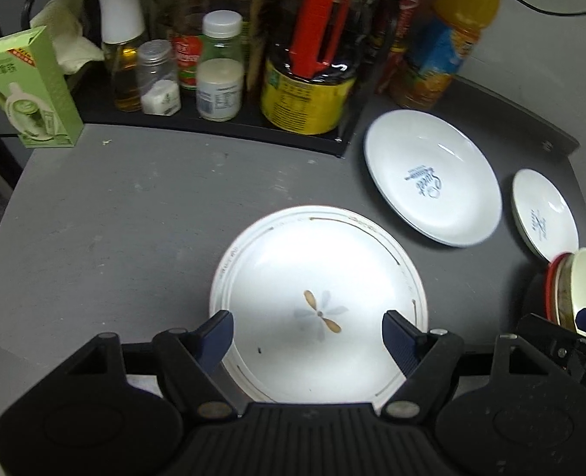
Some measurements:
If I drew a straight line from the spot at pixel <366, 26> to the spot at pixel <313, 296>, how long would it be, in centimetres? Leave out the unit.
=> 27
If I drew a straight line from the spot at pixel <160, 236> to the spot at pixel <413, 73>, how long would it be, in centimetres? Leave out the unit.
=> 39
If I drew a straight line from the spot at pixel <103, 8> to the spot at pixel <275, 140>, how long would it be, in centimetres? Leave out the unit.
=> 26
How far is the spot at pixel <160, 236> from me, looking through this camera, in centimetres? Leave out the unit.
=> 31
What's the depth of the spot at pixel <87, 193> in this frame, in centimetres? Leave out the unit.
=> 31
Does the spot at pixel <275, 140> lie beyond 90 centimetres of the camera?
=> no
